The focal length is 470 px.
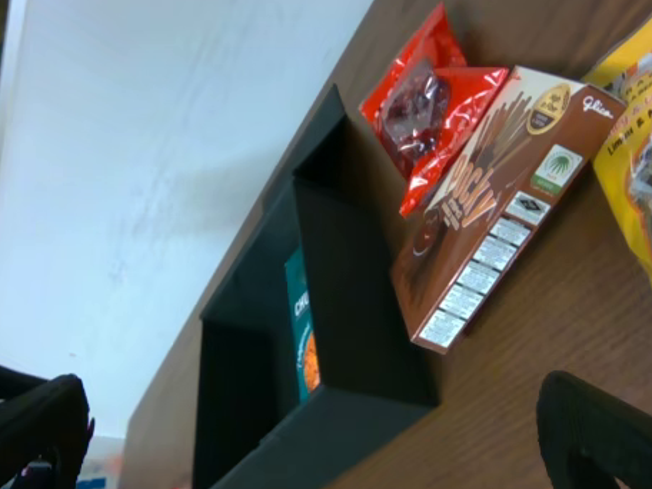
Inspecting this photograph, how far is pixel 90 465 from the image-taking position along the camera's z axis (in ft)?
3.87

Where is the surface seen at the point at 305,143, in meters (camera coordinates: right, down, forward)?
(-0.027, -0.129, 0.594)

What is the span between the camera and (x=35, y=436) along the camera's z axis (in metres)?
0.08

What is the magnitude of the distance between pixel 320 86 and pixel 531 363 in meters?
0.48

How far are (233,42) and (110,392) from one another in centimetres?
86.7

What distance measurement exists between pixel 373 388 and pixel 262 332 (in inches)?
10.10

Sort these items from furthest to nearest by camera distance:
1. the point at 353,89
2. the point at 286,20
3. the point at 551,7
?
the point at 286,20
the point at 353,89
the point at 551,7

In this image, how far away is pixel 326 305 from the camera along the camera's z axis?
278 millimetres

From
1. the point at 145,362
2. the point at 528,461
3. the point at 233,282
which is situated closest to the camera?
the point at 528,461

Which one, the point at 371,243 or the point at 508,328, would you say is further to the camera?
the point at 371,243

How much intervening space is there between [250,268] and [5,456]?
1.169 ft

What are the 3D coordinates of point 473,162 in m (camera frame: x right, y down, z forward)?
(0.082, -0.046, 0.260)

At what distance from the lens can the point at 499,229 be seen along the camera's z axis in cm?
22.4

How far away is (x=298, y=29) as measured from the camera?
1.851ft

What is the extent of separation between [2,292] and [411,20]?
0.84m

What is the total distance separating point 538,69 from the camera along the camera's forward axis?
28.3 centimetres

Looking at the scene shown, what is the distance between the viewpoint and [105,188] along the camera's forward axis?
2.279ft

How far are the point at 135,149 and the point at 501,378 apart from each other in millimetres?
590

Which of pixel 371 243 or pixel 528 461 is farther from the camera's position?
pixel 371 243

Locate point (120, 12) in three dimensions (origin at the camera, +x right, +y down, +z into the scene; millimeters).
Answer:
(-245, -277, 536)

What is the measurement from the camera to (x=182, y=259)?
0.80 meters

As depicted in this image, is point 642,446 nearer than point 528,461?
Yes

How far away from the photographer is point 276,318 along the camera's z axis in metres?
0.48
